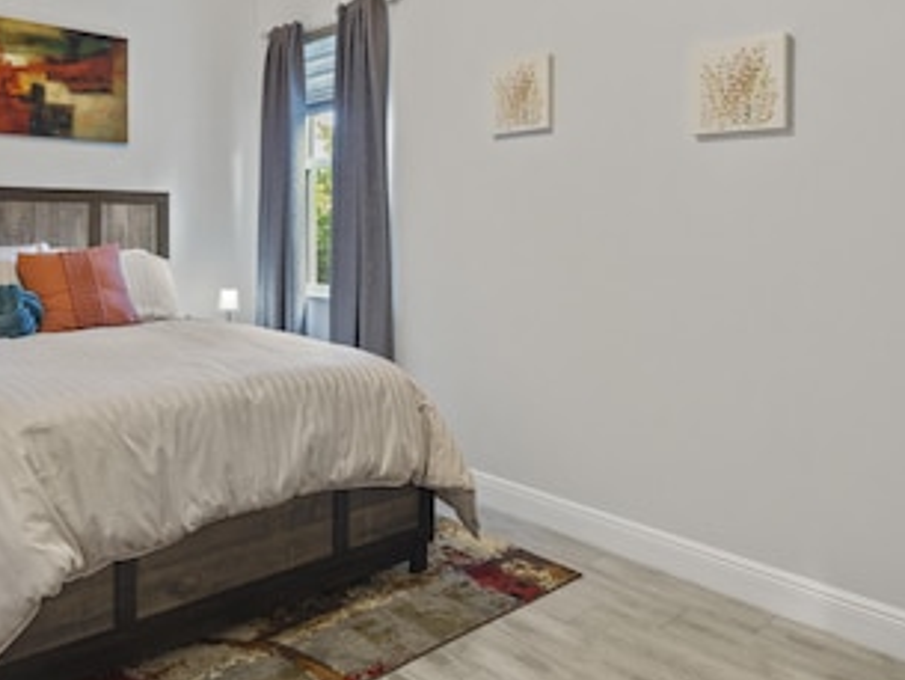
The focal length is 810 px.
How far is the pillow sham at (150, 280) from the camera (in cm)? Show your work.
Edges: (140, 248), (159, 320)
Actual span ≈ 34.4 cm
Span in the image = √((159 - 140)² + (320 - 248)²) = 74 px
Distance from the camera = focal length · actual span / span in the image = 810 · 34.4 / 74 = 376.5 cm
